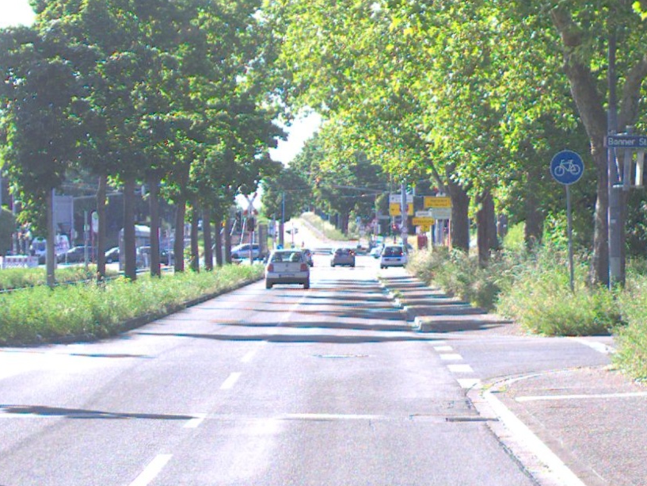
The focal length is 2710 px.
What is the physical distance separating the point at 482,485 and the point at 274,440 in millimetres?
4039

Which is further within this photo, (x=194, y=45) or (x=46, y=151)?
(x=194, y=45)

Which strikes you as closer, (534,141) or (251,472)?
(251,472)

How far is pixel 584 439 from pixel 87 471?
373 cm

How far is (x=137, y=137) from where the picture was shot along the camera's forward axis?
194 ft

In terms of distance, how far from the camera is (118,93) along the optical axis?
168 ft

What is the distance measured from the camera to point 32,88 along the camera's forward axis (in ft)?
164

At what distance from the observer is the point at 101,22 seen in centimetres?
5899

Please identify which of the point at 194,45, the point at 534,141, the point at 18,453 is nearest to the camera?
the point at 18,453

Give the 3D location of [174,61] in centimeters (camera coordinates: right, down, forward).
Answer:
(-322, -390, 5886)

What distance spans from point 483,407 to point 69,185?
86.7ft

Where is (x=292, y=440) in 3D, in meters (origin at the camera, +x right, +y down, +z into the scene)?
(-0.24, 1.51, 20.83)

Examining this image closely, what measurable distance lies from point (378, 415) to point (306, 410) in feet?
3.02

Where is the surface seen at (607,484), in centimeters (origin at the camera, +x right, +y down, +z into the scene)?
(171, 144, 1627)

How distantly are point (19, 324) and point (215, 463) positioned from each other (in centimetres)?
2307

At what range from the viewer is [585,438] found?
19865mm

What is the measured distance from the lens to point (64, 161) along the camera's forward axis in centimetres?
4973

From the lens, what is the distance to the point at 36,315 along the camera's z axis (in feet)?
137

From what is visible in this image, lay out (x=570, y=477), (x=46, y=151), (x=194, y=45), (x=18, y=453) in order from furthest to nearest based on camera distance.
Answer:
(x=194, y=45)
(x=46, y=151)
(x=18, y=453)
(x=570, y=477)

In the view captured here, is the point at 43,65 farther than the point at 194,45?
No

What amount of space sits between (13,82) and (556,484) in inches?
1364

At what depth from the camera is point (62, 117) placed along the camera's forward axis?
4894 centimetres

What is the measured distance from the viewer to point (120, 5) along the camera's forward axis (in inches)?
2328
